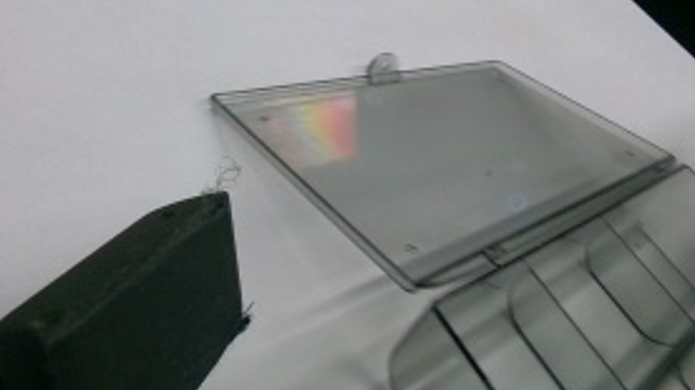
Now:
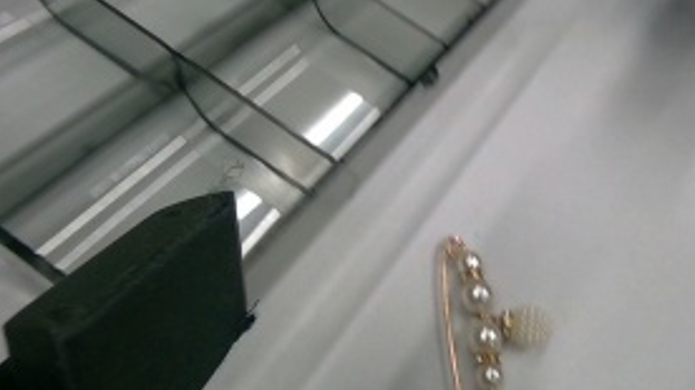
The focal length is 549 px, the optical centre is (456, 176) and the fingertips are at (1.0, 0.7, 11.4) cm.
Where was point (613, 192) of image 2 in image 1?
out of view
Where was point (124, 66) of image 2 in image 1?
[557, 382]
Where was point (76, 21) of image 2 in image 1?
[523, 316]
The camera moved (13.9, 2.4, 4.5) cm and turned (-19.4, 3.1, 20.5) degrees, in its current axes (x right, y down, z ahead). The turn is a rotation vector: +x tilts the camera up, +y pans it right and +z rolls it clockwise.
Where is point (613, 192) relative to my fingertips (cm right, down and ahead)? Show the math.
Match in image 1: out of view, so can't triangulate
Estimated depth ~ 20.1 cm
Right of the camera = (x - centre x) * depth / focal length = (613 - 456) * 20.1 / 549 = 5.7 cm
Down from the camera = (y - centre y) * depth / focal length = (192 - 176) * 20.1 / 549 = 0.6 cm
Offset = (right, down, depth) - fingertips = (5.7, 0.6, 20.1) - (1.0, 0.7, 11.4) = (4.7, -0.1, 8.7) cm
Between the fingers? no
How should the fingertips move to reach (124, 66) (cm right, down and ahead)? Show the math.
Match in image 1: (557, 382)
Lens distortion: small
Without the rotation = (557, 382) rotated by (19.4, -3.1, -20.5) degrees = (552, 150)
Disparity in x = 552 - 124 = 428 px
Pixels from centre = 552 - 456 = 96 px
Depth = (focal length * move right - pixels from centre * move ahead) / disparity = (549 * 13.9 - 96 * 4.5) / 428 = (7631.1 - 432) / 428 = 7199.1 / 428 = 16.8 cm
Right of the camera = (x - centre x) * depth / focal length = (124 - 456) * 16.8 / 549 = -10.2 cm
Down from the camera = (y - centre y) * depth / focal length = (66 - 176) * 16.8 / 549 = -3.4 cm
Offset = (right, down, depth) - fingertips = (-10.2, -3.4, 16.8) - (1.0, 0.7, 11.4) = (-11.2, -4.1, 5.4) cm
Between the fingers? no
